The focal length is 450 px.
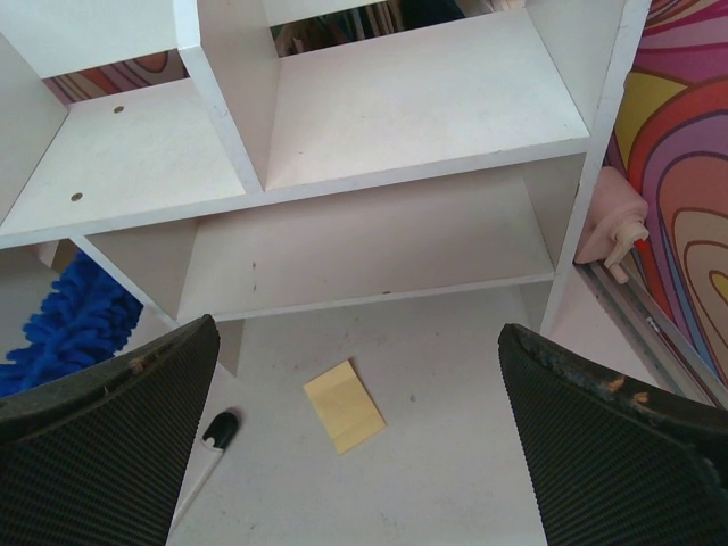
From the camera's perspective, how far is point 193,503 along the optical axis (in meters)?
0.414

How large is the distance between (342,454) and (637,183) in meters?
0.388

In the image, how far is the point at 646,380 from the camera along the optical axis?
1.305ft

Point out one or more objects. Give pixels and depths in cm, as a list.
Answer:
- bookshelf (398, 114): 27.7 cm
- marker (217, 430): 43.2 cm
- duster (68, 324): 32.1 cm

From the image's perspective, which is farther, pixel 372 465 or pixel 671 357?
pixel 671 357

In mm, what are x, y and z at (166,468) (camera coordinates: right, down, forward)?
(-49, 48, 112)

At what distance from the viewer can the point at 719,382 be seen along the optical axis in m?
0.427

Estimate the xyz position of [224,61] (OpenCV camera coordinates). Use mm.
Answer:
(-68, -106, 220)

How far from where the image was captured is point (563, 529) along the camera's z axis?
0.104 meters

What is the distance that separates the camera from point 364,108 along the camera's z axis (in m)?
0.287

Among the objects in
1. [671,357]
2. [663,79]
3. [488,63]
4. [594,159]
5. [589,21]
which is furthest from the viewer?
[671,357]

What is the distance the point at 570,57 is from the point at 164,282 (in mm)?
330

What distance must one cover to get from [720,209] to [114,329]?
48.3cm

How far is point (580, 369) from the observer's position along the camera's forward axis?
102mm

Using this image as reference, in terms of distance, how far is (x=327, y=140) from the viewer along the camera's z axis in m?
0.277

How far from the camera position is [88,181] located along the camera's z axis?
0.304m

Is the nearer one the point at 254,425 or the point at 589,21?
the point at 589,21
